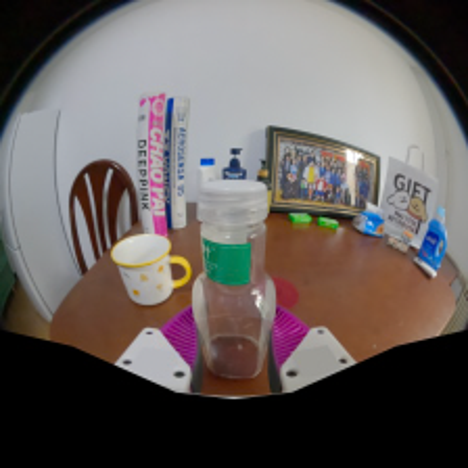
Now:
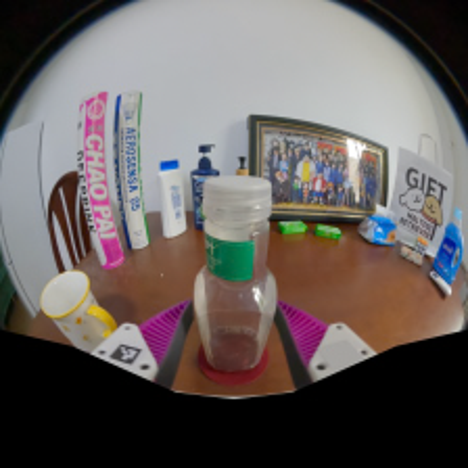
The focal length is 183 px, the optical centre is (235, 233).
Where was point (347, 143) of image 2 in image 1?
[346, 152]
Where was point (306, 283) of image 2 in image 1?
[314, 253]
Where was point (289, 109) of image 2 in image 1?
[299, 122]
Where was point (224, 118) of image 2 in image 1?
[247, 126]
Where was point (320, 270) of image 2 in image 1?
[323, 247]
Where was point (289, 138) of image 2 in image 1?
[298, 147]
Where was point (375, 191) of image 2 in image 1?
[367, 192]
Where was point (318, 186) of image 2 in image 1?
[320, 187]
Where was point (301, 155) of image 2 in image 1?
[308, 161]
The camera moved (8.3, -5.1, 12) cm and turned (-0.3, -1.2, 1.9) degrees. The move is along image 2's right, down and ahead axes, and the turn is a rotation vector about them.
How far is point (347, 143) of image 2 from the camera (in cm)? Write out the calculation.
Same point in image 1: (346, 152)
Lens distortion: too large to triangulate
Depth by eye ~ 50.5 cm
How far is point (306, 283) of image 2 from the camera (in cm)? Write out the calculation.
Same point in image 1: (314, 253)
Lens distortion: too large to triangulate
Depth by eye ~ 32.1 cm
